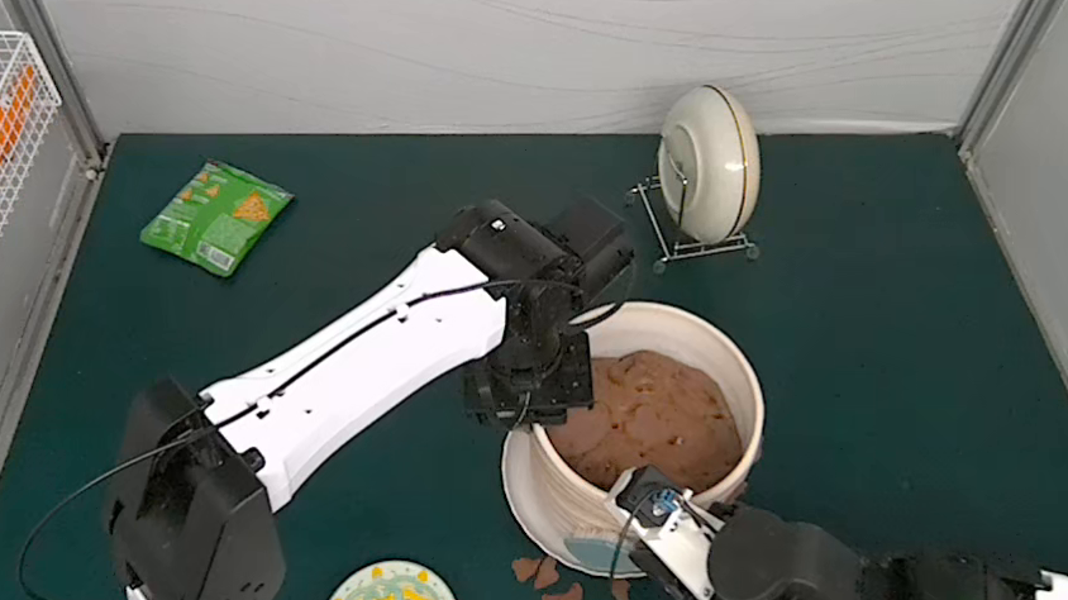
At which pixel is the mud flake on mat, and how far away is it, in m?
(547, 571), 0.859 m
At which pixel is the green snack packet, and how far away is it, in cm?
(215, 220), 111.4 cm
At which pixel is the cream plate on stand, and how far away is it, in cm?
(709, 157), 99.0 cm
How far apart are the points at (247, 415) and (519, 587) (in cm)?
46.8
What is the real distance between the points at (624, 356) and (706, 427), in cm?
10.5
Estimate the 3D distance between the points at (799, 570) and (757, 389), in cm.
30.7
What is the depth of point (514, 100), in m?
1.22
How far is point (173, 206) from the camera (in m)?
1.13
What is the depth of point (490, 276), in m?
0.56
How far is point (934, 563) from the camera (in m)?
0.53
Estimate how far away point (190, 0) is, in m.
1.09
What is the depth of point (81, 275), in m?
1.10
